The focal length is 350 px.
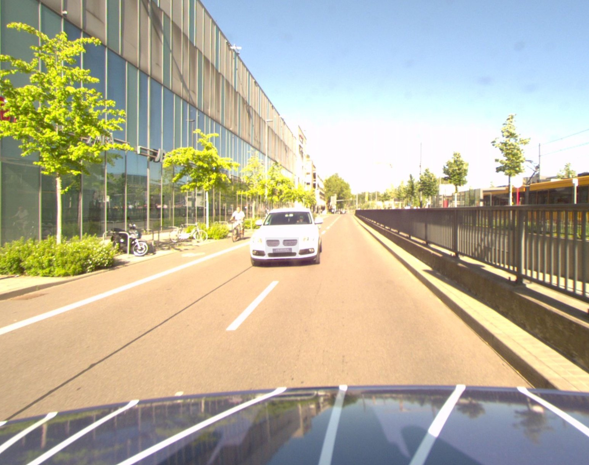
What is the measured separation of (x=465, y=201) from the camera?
28075 millimetres

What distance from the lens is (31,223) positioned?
551 inches

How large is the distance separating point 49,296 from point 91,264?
1667 mm

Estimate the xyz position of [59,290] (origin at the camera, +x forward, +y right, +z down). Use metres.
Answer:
(8.97, -5.23, 1.29)

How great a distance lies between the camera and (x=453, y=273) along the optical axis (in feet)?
19.5

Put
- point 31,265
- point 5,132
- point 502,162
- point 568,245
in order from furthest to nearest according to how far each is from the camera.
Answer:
1. point 502,162
2. point 5,132
3. point 31,265
4. point 568,245

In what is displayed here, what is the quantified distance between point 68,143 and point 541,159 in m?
47.5

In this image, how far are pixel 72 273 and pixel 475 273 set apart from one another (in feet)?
30.9

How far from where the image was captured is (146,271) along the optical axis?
11022 millimetres

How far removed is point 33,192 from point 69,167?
15.7 feet

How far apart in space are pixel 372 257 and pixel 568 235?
8.70m

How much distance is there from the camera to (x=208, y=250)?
51.0 feet

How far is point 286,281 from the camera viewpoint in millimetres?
8372

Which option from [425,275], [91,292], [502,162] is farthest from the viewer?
[502,162]

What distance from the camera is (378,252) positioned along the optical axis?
12.8 meters

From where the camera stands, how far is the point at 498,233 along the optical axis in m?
4.44

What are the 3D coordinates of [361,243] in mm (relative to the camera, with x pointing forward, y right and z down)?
(16610, 3368, 507)

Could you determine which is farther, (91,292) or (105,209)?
(105,209)

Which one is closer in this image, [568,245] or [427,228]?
[568,245]

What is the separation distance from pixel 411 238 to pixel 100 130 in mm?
9483

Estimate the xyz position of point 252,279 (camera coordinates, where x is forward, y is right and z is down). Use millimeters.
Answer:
(8835, -928, 1121)

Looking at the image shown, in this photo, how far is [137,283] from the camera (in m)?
9.26
